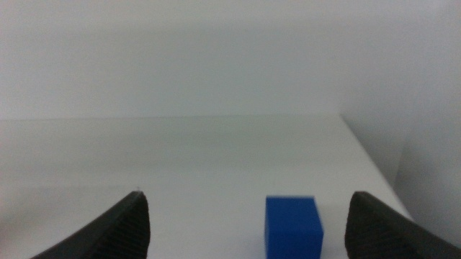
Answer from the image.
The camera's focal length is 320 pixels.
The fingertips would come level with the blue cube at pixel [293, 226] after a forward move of 0.15 metres.
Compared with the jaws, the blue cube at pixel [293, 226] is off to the right.
